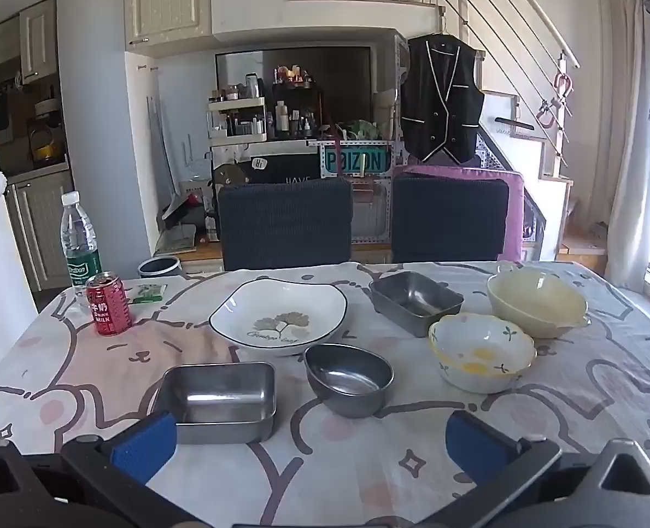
The square steel dish @ x=218, y=400 appears at a camera distance of 47 cm.
The estimated distance from the square steel dish @ x=218, y=400 to the pale yellow bowl @ x=536, y=303 is 54 cm.
The distance between the lens and the white leaf-print plate @ x=278, y=317 is 66 cm.
